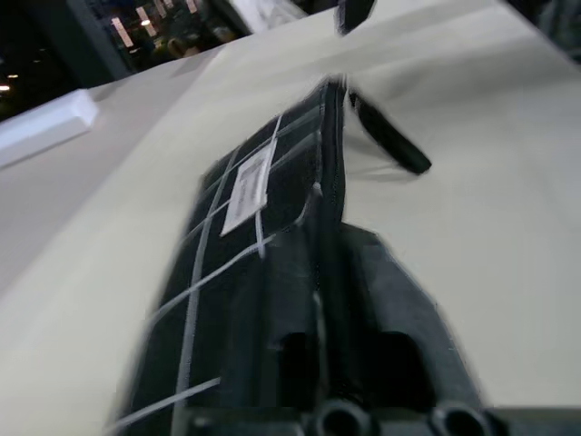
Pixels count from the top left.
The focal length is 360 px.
From where this photo was taken, how far away is point (x=263, y=199)?

162 mm

How far is it from point (x=172, y=411) over to point (x=130, y=179)?

291 mm

Point (x=157, y=321) or point (x=11, y=349), farther from camera?

point (x=11, y=349)

